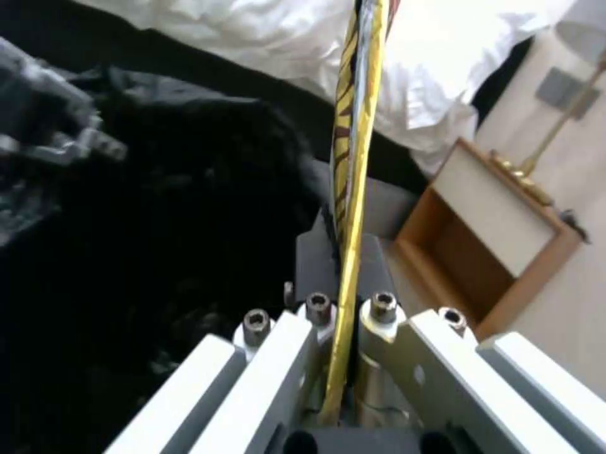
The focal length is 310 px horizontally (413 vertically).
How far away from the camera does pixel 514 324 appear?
3.883ft

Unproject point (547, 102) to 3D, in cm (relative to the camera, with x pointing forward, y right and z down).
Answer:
(119.3, 96.1, -37.2)

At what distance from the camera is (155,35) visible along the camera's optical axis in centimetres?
57.3

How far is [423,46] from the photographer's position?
2.882 feet

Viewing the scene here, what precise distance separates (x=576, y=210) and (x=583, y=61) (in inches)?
16.37

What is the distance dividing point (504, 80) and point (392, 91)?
2.442 ft

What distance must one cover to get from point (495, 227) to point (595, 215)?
0.41 meters

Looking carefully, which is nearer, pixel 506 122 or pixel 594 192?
pixel 594 192

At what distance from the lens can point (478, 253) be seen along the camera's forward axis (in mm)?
1263

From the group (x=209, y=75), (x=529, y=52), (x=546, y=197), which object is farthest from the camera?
(x=529, y=52)

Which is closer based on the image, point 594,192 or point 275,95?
point 275,95

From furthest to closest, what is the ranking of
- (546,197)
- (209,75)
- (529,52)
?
(529,52)
(546,197)
(209,75)

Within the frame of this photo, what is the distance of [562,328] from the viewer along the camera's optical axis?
42.66 inches

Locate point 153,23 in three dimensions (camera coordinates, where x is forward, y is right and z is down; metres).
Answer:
(0.539, -0.266, -0.273)

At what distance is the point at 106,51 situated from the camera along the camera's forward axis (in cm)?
55.9

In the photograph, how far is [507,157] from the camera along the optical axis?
1.27 meters

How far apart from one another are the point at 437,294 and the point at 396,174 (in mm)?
367

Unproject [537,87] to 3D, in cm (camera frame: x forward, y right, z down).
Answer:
(122.3, 94.4, -42.7)

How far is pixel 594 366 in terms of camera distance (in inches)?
39.95

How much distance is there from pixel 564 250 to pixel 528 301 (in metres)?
0.20

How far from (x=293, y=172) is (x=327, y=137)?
0.67 meters

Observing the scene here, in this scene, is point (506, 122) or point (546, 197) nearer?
point (546, 197)

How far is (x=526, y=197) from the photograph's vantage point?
92.1 centimetres
